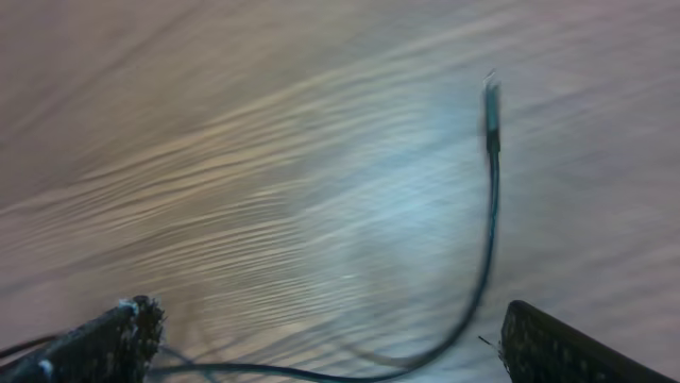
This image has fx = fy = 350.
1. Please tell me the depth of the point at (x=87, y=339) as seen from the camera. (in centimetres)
Its depth is about 6.7 cm.
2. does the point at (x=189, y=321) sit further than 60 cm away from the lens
no
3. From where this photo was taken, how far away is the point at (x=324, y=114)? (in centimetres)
The camera is 24.4 cm from the point at (x=324, y=114).
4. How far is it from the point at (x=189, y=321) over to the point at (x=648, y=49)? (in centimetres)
The distance is about 34.5 cm.
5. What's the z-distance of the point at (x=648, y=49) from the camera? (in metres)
I'd estimate 0.190 m.
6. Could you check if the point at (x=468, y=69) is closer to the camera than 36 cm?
yes
